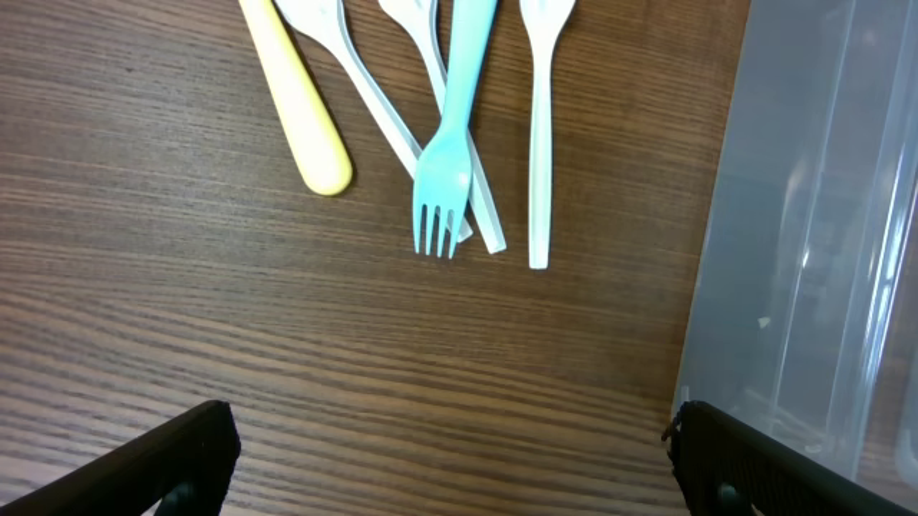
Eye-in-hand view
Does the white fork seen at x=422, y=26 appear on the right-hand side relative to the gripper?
no
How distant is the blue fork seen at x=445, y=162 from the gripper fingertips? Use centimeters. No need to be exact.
I'd put it at 13 cm.
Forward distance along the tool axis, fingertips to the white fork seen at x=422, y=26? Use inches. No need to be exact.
I'd say 6 in.
